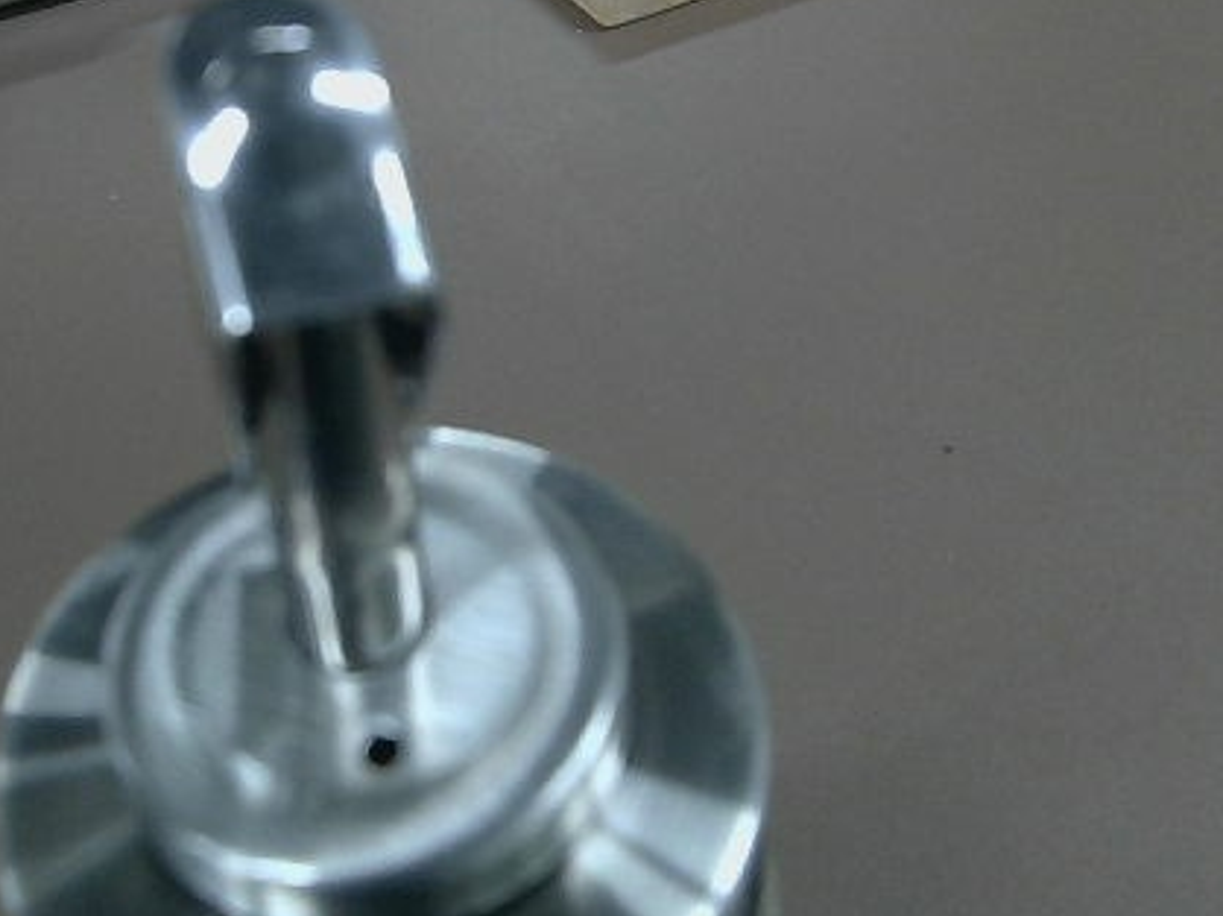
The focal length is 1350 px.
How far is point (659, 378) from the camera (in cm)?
34.0
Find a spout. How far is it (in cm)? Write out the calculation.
Location: (282, 124)
Edges: (222, 350), (435, 298)
Apparent size = √((435 - 222)² + (350 - 298)²) = 219 px
True size ≈ 1.8 cm
Depth = focal length · true size / apparent size = 1350 · 1.8 / 219 = 11.1 cm
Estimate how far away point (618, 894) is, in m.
0.118
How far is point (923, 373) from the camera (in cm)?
33.4
